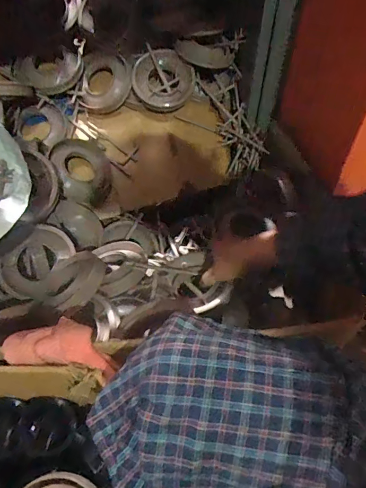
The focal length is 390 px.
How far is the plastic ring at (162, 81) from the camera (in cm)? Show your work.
Endpoints: (162, 49), (162, 113)
Actual size ~ 13.1 cm
Size in the image = 113 - 49 = 64 px
Distance = focal length * actual size / size in the image = 390 * 13.1 / 64 = 79.8 cm
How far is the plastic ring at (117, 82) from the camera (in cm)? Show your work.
Endpoints: (104, 53), (104, 114)
Actual size ~ 12.3 cm
Size in the image = 114 - 53 = 61 px
Distance = focal length * actual size / size in the image = 390 * 12.3 / 61 = 78.6 cm
